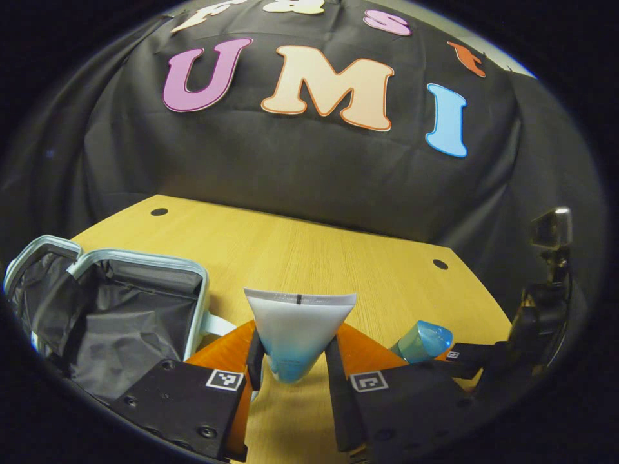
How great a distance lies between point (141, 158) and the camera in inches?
19.89

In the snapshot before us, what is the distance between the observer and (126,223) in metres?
0.387

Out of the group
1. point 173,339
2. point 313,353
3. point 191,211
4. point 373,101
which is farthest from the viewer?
point 191,211

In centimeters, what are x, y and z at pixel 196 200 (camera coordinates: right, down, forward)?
(-37.0, -11.9, 60.2)

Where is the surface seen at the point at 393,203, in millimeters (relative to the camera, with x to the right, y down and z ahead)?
(239, -91, 551)

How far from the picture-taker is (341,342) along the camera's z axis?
0.104 meters

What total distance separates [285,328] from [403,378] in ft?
0.204

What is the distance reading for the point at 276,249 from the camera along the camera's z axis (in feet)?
1.425

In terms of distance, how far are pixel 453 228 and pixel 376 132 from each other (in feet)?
1.418

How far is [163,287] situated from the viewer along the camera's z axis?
218 mm

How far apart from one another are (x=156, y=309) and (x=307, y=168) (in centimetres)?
48.2

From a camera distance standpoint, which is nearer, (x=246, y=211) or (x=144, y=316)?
(x=144, y=316)

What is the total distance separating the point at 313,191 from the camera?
54.8 centimetres

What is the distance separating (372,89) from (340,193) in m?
0.351

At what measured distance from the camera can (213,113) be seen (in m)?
0.432

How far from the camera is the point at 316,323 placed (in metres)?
0.089

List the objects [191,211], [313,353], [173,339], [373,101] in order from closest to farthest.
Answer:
1. [313,353]
2. [173,339]
3. [373,101]
4. [191,211]

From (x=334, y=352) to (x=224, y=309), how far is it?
0.214m

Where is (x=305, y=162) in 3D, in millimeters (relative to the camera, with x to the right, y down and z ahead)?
(-8, -206, 507)

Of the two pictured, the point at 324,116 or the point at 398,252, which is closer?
the point at 324,116

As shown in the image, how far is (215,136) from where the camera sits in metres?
0.472

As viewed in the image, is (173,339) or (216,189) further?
(216,189)

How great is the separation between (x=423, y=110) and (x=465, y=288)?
21.85 inches
